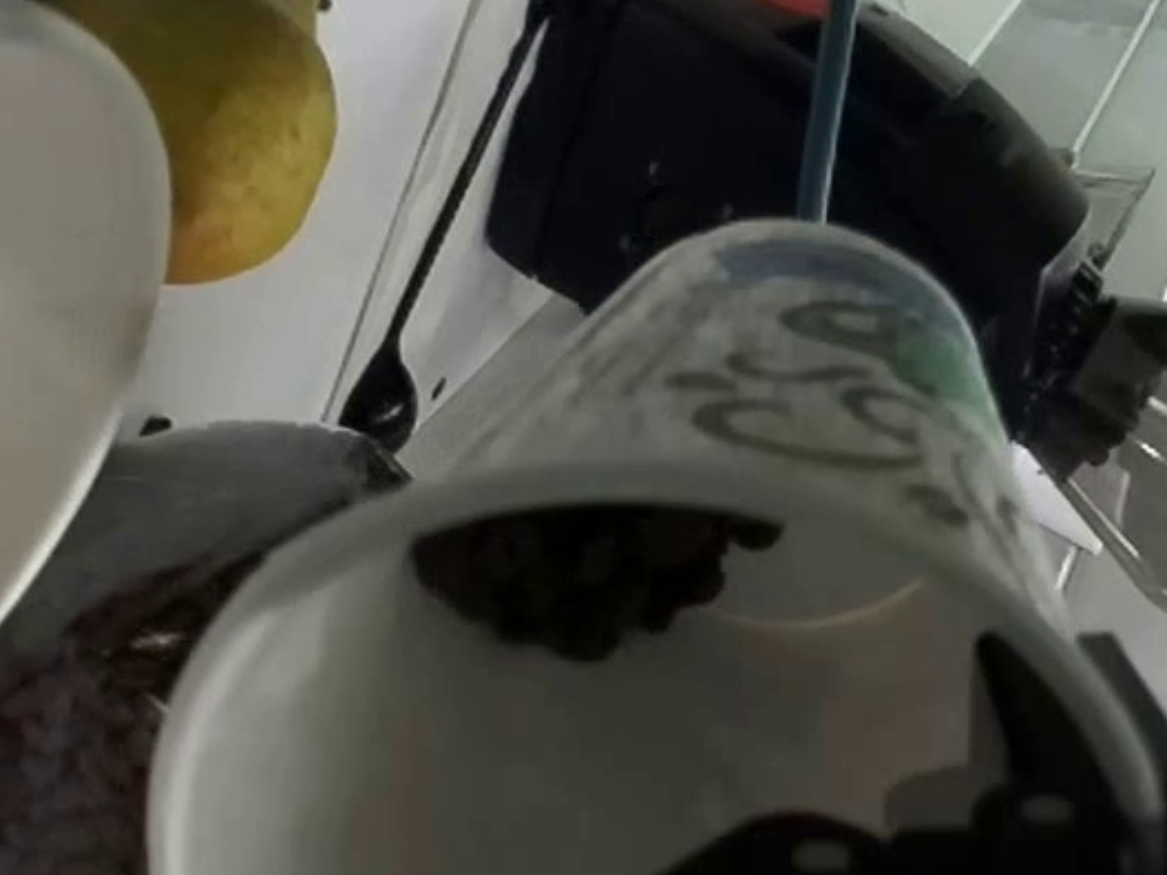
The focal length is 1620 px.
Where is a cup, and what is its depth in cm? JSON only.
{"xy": [427, 783], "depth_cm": 18.8}
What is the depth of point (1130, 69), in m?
1.318
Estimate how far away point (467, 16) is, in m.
0.547
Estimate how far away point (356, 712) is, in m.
0.179
